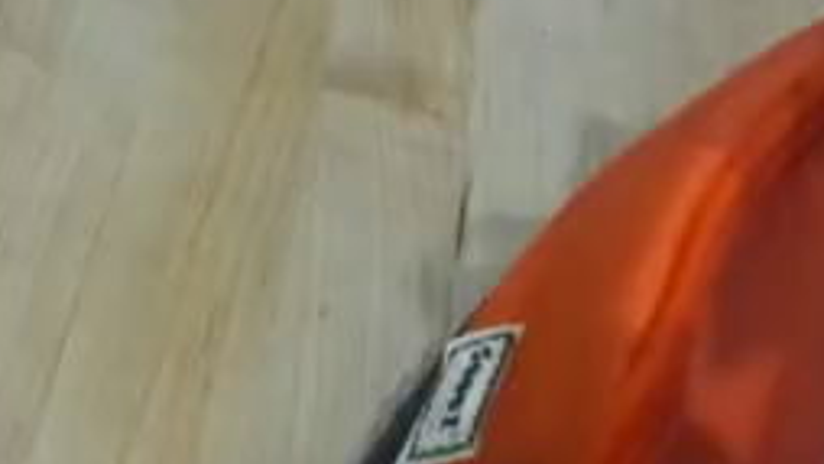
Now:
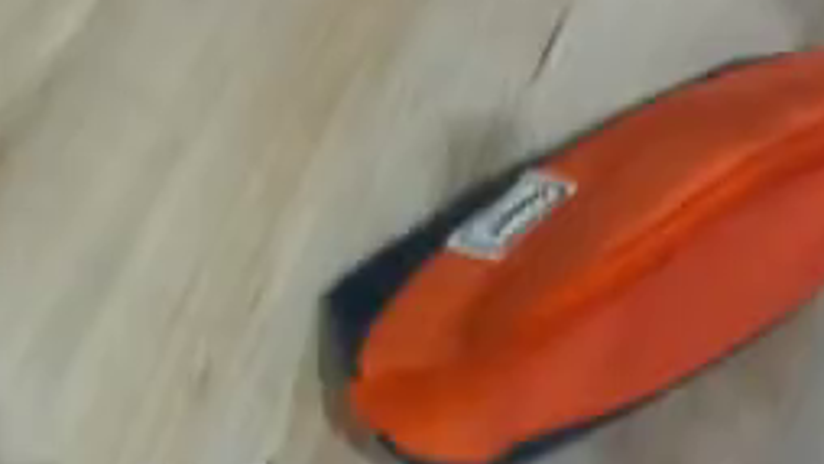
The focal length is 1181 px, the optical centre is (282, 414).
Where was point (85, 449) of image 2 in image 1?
out of view
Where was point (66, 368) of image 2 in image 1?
out of view
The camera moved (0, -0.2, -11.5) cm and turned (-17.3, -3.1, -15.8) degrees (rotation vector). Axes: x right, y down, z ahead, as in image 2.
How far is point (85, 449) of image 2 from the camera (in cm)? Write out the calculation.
Same point in image 1: out of view, so can't triangulate
Depth by eye ≈ 33.4 cm
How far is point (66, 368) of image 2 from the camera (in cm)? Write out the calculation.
Same point in image 1: out of view, so can't triangulate
Depth by eye ≈ 33.5 cm
